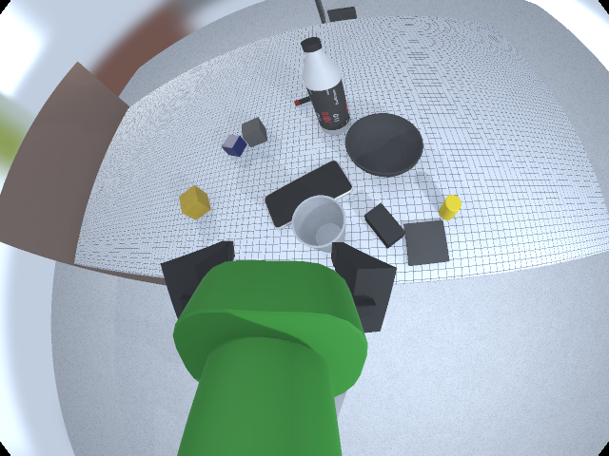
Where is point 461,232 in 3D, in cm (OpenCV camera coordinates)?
(25.4, 0.7, 31.7)

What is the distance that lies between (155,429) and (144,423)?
0.483ft

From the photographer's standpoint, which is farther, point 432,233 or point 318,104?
point 318,104

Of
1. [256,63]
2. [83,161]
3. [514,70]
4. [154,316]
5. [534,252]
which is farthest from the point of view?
[154,316]

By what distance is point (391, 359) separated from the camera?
2.684 ft

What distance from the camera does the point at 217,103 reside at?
60.7cm

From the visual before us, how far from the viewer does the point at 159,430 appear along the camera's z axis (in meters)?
0.958

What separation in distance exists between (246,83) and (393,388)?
1269mm

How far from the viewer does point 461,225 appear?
320 millimetres

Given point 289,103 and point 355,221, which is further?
point 289,103

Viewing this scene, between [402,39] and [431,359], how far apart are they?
3.896 feet

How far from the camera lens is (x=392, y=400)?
75.2 centimetres

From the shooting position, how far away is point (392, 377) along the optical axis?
0.790 m

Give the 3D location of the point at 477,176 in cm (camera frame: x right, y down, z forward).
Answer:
(31.4, -9.4, 33.2)

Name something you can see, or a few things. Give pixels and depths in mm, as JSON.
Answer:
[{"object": "cup", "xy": [319, 222], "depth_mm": 374}, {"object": "cylinder", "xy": [450, 207], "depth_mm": 295}, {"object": "bottle", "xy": [324, 87], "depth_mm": 326}, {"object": "phone", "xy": [305, 187], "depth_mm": 412}, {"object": "box", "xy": [384, 225], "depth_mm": 333}, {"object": "block", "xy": [194, 202], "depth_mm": 432}]

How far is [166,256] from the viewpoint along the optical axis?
47.6 centimetres

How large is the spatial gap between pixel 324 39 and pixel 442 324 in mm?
1172

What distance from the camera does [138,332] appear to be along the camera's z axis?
1233 mm
